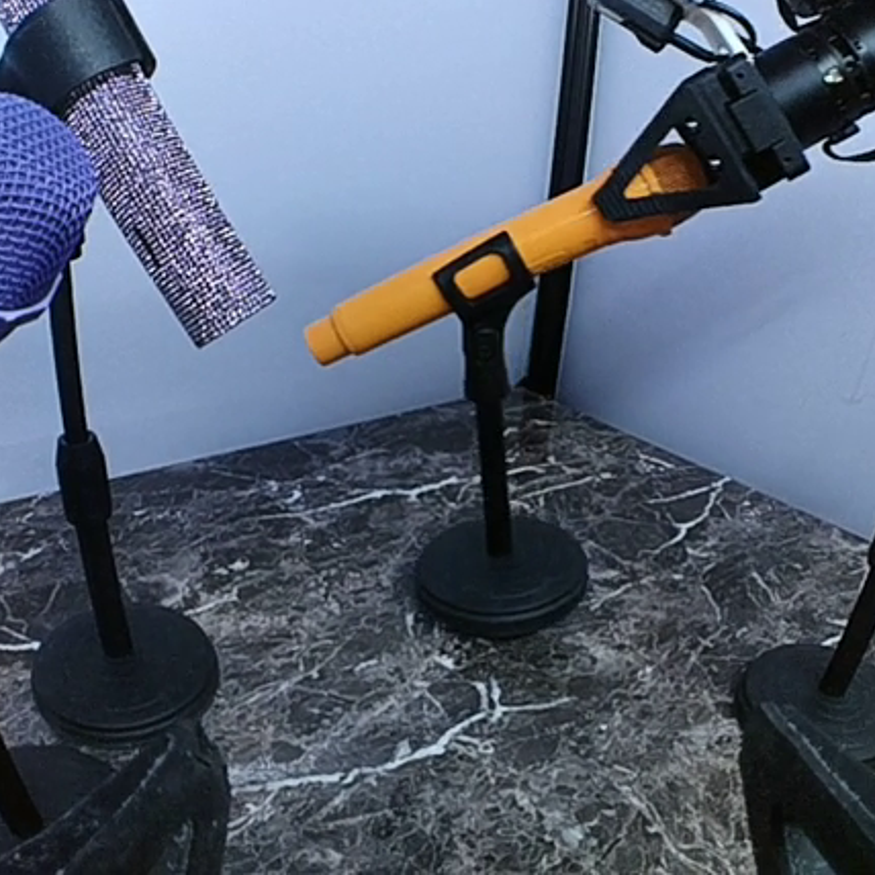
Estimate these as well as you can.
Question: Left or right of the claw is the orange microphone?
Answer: Right.

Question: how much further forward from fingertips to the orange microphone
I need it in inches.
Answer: Around 11.5 inches.

